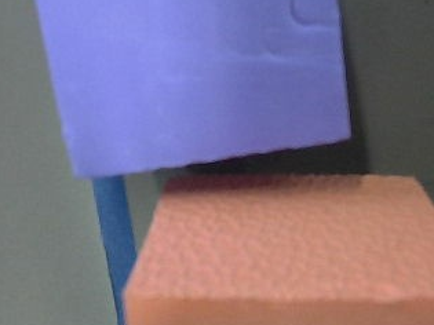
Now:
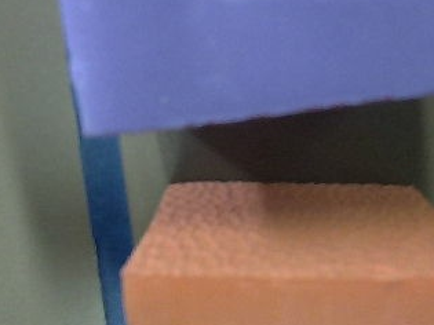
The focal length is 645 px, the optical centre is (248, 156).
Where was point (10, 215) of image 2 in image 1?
[38, 227]
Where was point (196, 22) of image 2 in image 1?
[148, 97]
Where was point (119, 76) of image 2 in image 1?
[95, 135]
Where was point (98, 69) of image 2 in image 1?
[81, 131]
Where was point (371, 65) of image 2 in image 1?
[274, 124]
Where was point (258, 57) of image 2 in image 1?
[192, 120]
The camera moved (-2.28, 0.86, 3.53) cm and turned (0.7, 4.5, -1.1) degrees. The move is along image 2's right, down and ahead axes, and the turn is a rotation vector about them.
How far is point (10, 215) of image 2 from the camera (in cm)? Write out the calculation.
Same point in image 1: (38, 227)
Lens distortion: small
Corrected for the turn = (38, 227) rotated by (-0.7, -4.5, 1.1) degrees = (-21, 233)
Shift in x = -21 - 10 = -31 px
Pixels from centre = -21 - 248 = -269 px
Depth = (focal length * move right - pixels from centre * move ahead) / shift = (645 * (-2.28) - (-269) * 3.53) / (-31) = (-1470.6 - (-949.57)) / (-31) = -521.03 / (-31) = 16.8 cm
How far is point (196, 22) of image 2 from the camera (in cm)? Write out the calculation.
Same point in image 1: (148, 97)
Lens distortion: small
Corrected for the turn = (148, 97) rotated by (-0.7, -4.5, 1.1) degrees = (97, 102)
Shift in x = 97 - 196 = -99 px
Pixels from centre = 97 - 248 = -151 px
Depth = (focal length * move right - pixels from centre * move ahead) / shift = (645 * (-2.28) - (-151) * 3.53) / (-99) = (-1470.6 - (-533.03)) / (-99) = -937.57 / (-99) = 9.5 cm
